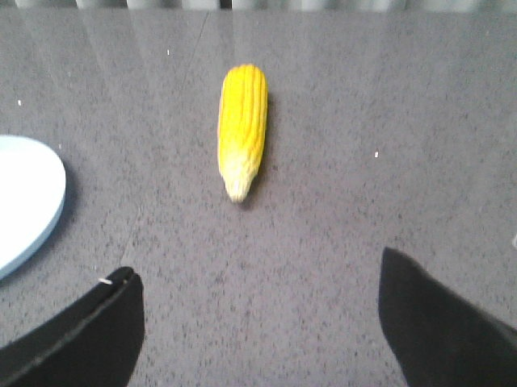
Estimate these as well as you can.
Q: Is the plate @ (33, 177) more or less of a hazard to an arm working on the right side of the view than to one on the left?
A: less
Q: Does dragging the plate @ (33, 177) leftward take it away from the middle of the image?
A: yes
